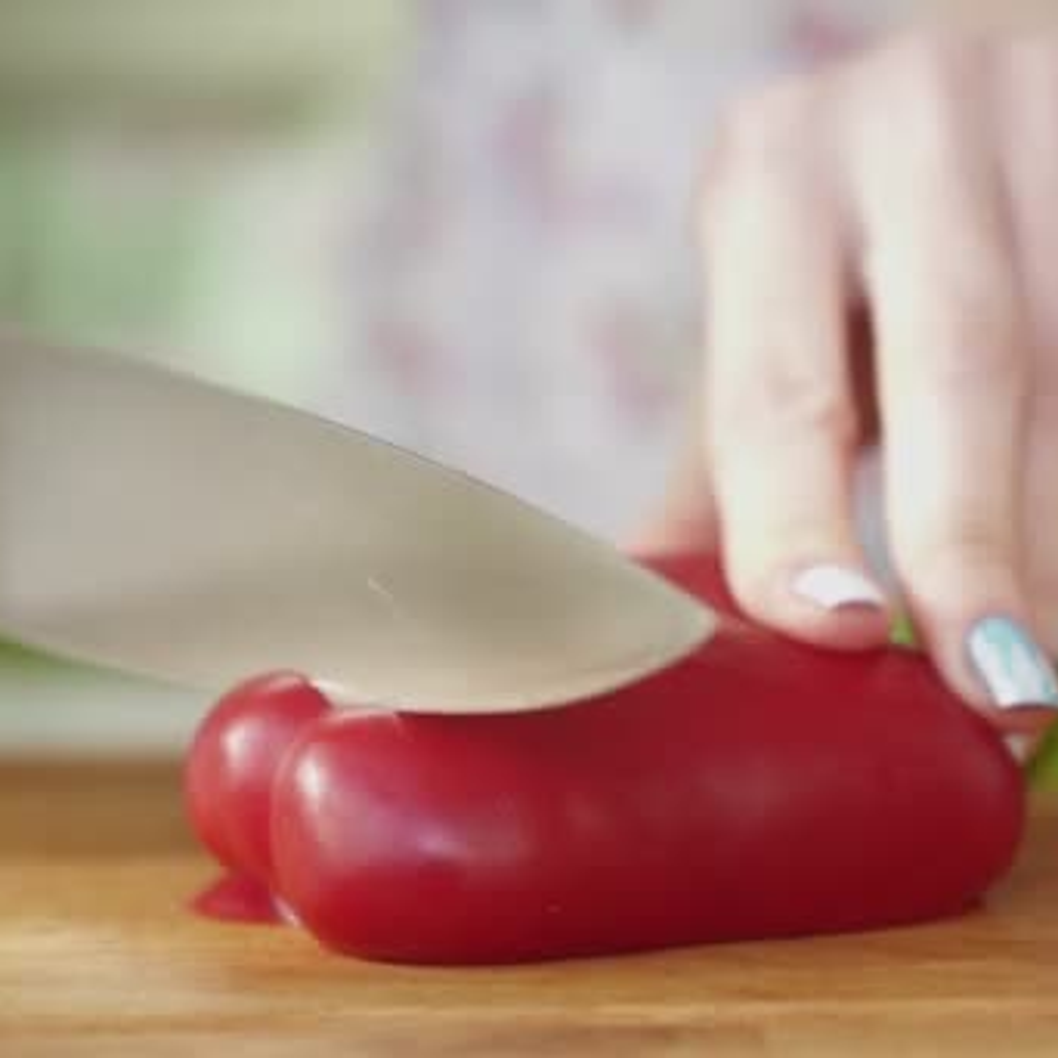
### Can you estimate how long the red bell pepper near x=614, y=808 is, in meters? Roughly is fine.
0.09 m

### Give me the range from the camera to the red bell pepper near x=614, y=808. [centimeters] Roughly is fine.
40 cm

